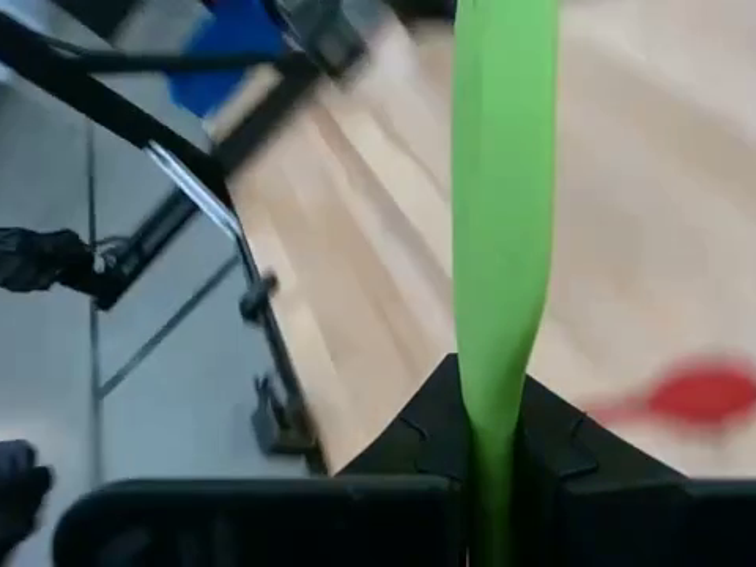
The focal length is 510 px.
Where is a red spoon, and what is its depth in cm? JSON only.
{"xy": [707, 394], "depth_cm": 31.0}
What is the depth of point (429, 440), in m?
0.07
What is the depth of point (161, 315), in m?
2.28
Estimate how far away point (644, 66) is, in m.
0.42
